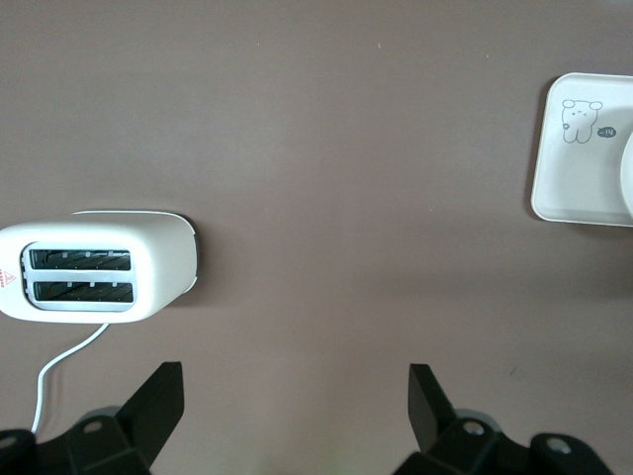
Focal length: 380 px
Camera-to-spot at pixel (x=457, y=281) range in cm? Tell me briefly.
Roughly 63 cm.
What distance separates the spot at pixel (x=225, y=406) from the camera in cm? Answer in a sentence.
It's roughly 68 cm from the lens.
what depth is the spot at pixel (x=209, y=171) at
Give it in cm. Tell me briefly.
Close to 61 cm.
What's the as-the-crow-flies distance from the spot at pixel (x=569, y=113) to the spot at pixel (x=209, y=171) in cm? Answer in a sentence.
My estimate is 56 cm.
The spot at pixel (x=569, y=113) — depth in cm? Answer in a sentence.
I'd estimate 58 cm.
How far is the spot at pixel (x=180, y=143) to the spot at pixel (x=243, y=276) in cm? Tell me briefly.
About 23 cm.
